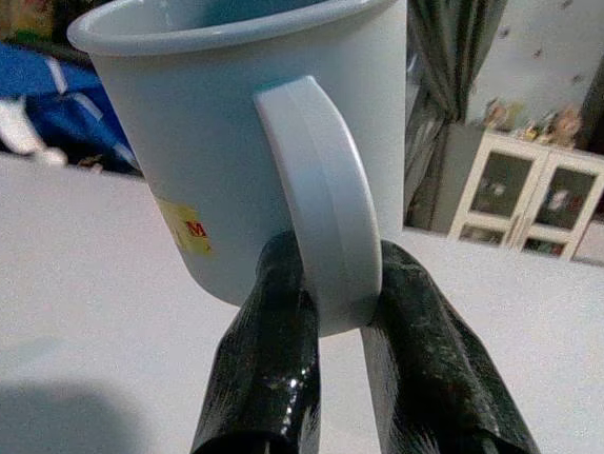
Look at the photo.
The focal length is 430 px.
> what depth is the surface at (x=480, y=366) at
[millimeters] Just the number.
62
> Between the surface at (x=209, y=175) and the yellow label at pixel (x=186, y=230), what's the distance (millimeters)? Just the number.
26
> What's the range from the camera to the surface at (x=375, y=132) (millimeters)? Just the number.
103
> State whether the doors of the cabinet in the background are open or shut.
The cabinet doors are shut.
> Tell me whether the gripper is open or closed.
The gripper is closed on the handle of the mug.
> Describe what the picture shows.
Two dark gripper fingers hold a pale mug by its handle above a white surface, with a grey curtain and a white cabinet in the background.
> What distance separates the surface at (x=239, y=242) from the camera (millimeters)? Just the number.
109
